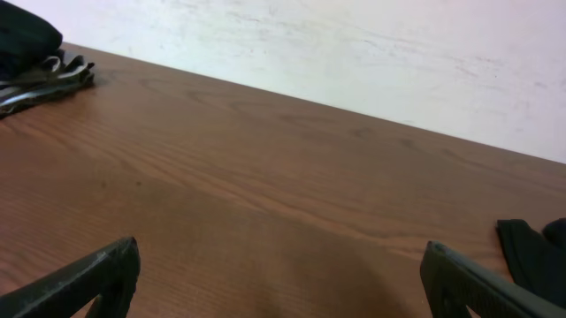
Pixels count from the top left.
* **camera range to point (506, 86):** 0.500 meters
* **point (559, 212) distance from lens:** 0.415 meters
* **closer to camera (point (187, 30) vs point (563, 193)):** Point (563, 193)
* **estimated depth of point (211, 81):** 0.633 meters
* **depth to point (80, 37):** 0.700 meters
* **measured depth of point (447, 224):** 0.361 meters
